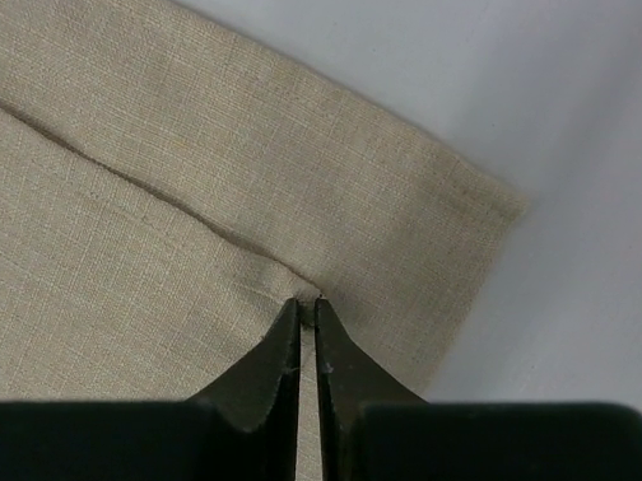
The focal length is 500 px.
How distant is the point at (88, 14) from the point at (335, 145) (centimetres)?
Around 8.0 centimetres
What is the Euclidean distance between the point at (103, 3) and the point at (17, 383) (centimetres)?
Around 13.0 centimetres
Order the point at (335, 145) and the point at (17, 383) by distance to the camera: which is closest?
The point at (335, 145)
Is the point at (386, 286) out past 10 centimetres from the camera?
Yep
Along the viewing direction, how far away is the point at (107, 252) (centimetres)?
Around 15.7 centimetres
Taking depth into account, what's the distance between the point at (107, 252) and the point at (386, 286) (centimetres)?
Around 8.9 centimetres
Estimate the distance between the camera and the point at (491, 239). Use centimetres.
Around 14.7 centimetres
